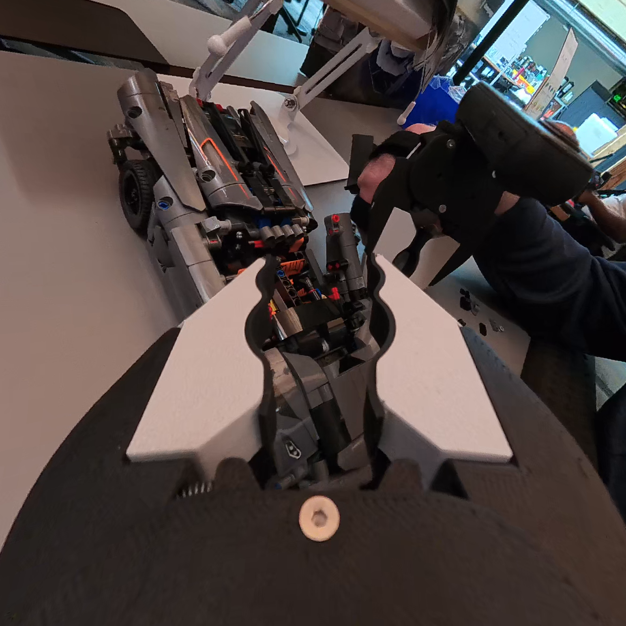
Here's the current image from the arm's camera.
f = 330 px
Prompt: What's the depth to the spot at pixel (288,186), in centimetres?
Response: 21.7 centimetres

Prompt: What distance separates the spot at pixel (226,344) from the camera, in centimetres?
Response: 8.8 centimetres

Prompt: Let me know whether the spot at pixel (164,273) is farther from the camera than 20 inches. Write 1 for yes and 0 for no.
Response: 0

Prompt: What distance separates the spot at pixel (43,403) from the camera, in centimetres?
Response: 15.6 centimetres

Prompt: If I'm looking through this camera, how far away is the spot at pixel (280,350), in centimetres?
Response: 18.1 centimetres

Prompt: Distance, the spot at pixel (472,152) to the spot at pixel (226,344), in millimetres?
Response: 215 millimetres

